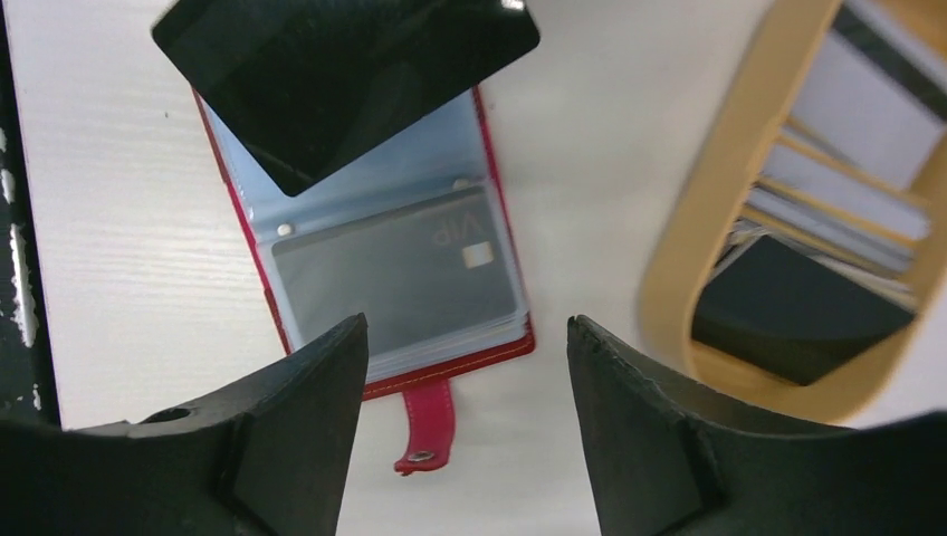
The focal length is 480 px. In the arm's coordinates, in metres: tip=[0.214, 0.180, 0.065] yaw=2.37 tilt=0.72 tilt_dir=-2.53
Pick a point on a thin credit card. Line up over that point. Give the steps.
Thin credit card: at (405, 267)
Going straight down, the gripper lands at: (448, 291)
Gap right in the image ≈ -0.017 m
Gap up in the image ≈ 0.010 m
Image right, in the arm's axes = (cos(yaw), sin(yaw)) = (cos(2.37), sin(2.37)) = (-0.717, 0.697)
Image up, in the arm's axes = (-sin(yaw), cos(yaw)) = (-0.697, -0.717)
Move = gap right · image right + gap up · image up = -0.017 · (-0.717, 0.697) + 0.010 · (-0.697, -0.717) = (0.005, -0.019) m
Goal = tip + move = (0.214, 0.180) + (0.005, -0.019) = (0.219, 0.161) m
Length of the move = √(0.005² + (-0.019)²) = 0.01965 m
Lined up already (within 0.02 m)? 0.01965 < 0.02, so yes
